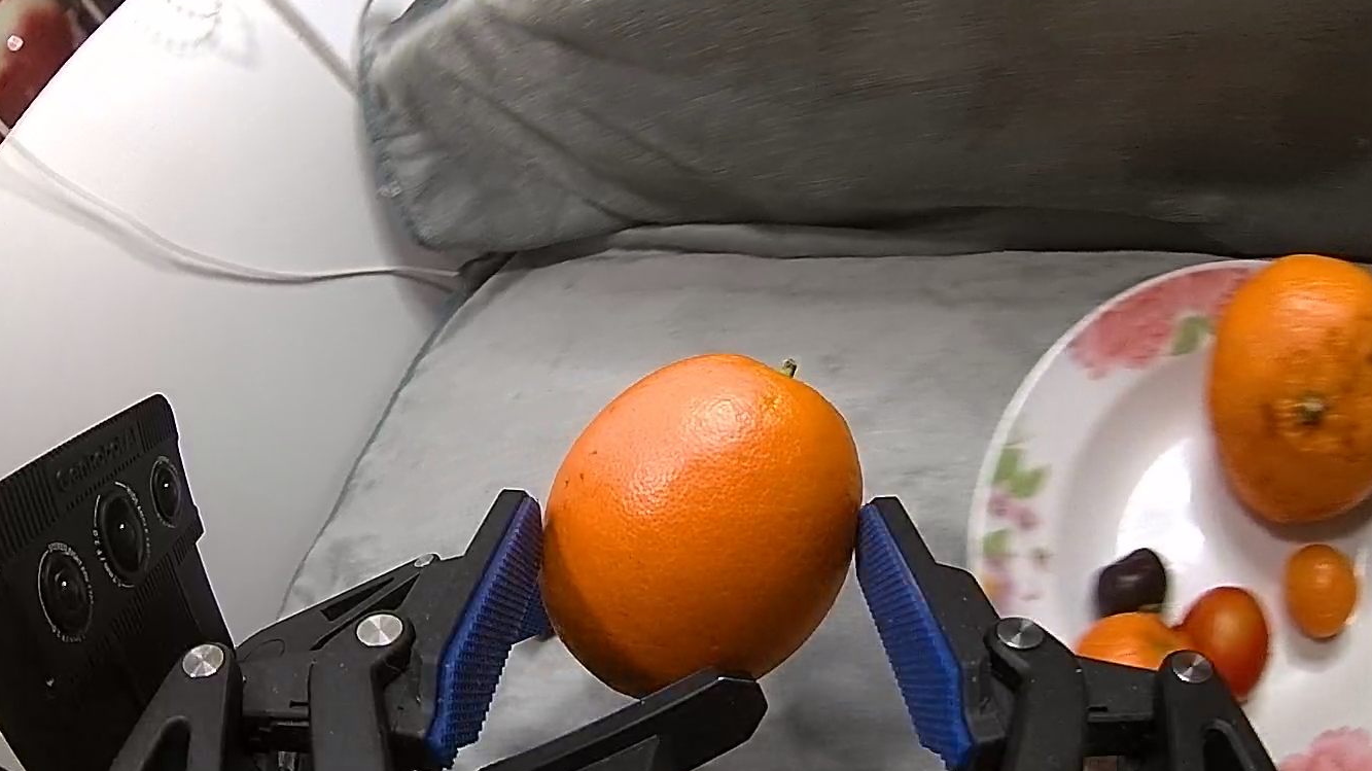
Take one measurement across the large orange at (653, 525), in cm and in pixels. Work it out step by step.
Real span ≈ 5.8 cm
Edges: (546, 525), (854, 525)
Span in pixels = 854 − 546 = 308 px
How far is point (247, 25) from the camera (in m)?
0.345
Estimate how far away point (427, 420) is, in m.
0.421
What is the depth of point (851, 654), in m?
0.187
